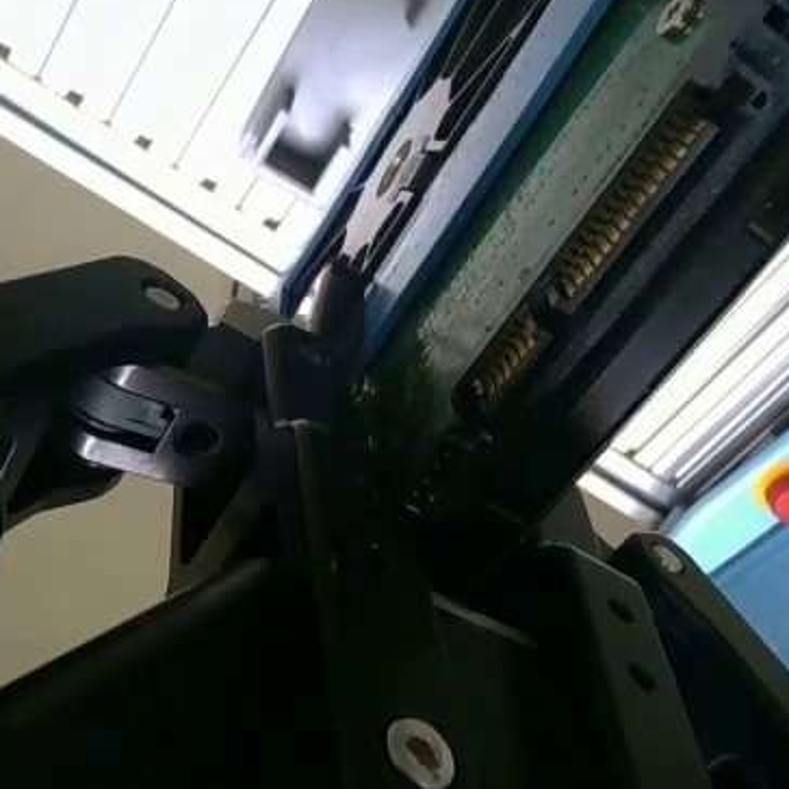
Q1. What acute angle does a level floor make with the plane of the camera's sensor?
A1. About 32 deg

